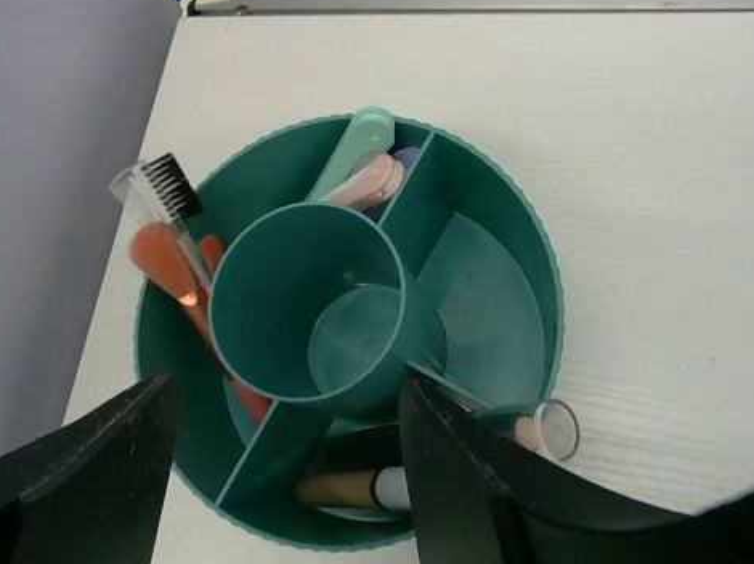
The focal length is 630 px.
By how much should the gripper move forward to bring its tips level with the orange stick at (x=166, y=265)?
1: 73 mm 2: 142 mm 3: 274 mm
1

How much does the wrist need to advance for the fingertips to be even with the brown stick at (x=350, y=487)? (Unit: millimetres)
9 mm.

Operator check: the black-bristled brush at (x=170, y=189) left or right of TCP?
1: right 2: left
2

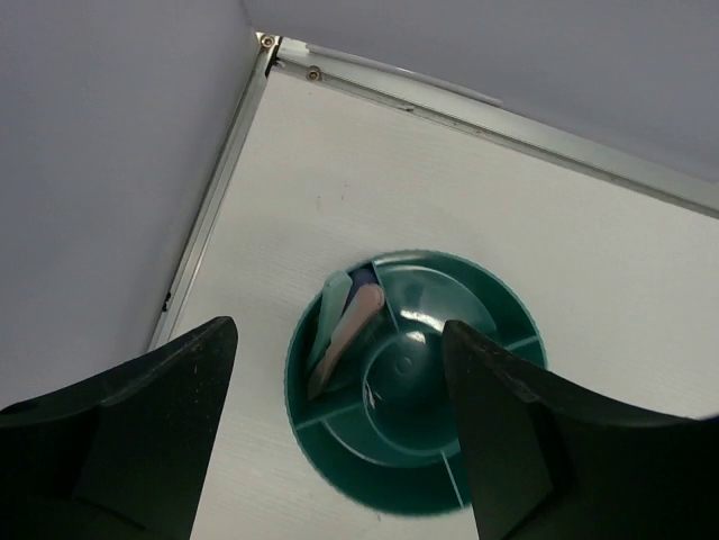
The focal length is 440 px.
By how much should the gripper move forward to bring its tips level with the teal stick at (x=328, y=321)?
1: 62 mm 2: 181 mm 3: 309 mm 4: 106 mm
1

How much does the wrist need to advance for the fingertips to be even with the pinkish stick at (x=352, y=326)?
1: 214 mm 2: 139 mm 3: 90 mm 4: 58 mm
4

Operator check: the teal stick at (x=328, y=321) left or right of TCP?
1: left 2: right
1

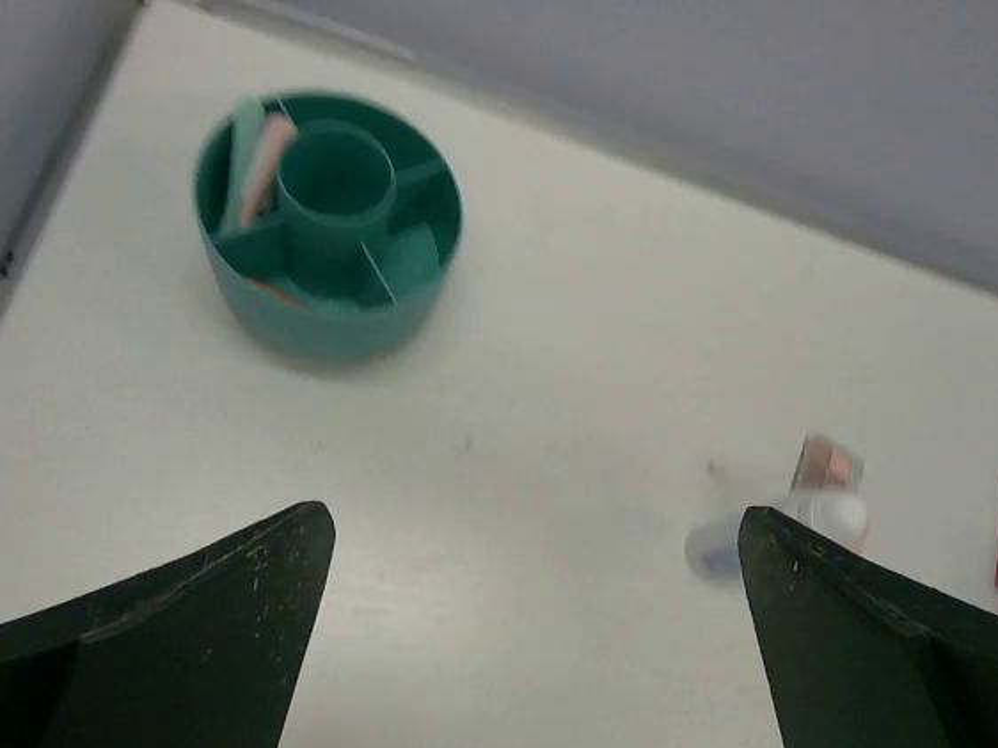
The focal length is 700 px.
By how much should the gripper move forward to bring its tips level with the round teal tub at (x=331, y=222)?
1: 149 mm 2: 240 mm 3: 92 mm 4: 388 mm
2

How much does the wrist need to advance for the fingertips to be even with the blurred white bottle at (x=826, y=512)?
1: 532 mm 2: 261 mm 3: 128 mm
3

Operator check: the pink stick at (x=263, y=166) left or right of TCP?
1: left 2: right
1

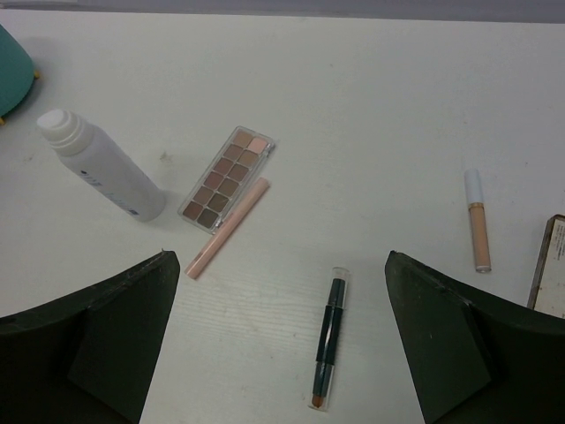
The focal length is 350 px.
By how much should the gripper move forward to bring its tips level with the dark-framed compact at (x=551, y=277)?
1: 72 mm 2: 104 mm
1

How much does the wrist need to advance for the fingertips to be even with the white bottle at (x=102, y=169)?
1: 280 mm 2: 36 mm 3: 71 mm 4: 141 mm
4

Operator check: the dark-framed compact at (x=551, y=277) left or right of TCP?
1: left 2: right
2

